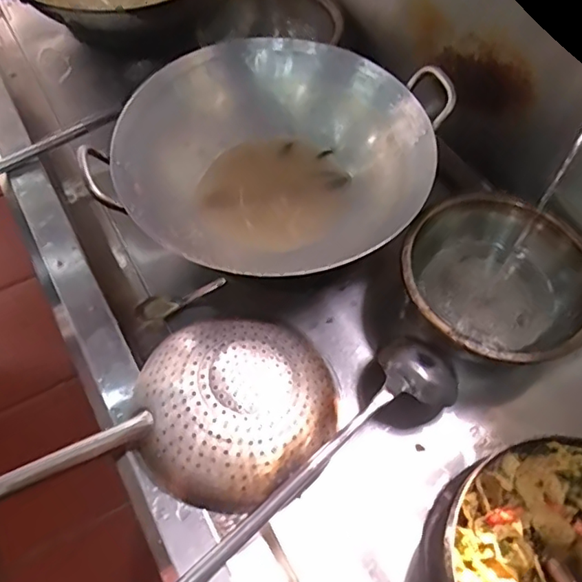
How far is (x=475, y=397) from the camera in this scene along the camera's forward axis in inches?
36.71

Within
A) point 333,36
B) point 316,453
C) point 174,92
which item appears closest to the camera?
point 316,453

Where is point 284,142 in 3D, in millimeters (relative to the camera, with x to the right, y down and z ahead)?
(-12, -278, 1025)

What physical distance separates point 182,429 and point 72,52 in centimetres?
92.7

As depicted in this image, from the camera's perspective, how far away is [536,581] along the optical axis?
0.64 meters

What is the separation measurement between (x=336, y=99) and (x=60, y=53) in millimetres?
670

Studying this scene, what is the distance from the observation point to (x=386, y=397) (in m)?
0.76

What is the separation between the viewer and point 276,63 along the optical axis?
95.5 centimetres

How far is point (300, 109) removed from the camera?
100.3 centimetres

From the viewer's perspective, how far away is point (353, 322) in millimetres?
891

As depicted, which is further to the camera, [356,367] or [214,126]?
[214,126]

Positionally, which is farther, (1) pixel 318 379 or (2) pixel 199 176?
(2) pixel 199 176

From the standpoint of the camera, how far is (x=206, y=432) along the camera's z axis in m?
0.68

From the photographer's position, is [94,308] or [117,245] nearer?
[94,308]

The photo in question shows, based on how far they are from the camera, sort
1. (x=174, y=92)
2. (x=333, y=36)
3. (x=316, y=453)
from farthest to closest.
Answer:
1. (x=333, y=36)
2. (x=174, y=92)
3. (x=316, y=453)

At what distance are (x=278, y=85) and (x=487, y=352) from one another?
58.0 cm

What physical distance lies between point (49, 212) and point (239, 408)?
50.0 cm

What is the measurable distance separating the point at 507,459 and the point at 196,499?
1.298 ft

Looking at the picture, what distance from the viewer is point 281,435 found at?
0.70 metres

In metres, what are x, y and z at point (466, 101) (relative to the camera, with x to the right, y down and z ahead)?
(0.296, -0.321, 0.929)

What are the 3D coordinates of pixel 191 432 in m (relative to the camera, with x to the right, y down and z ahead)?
(-0.124, 0.176, 0.684)

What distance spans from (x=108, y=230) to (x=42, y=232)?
0.12 m

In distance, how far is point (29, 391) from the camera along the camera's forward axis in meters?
1.62
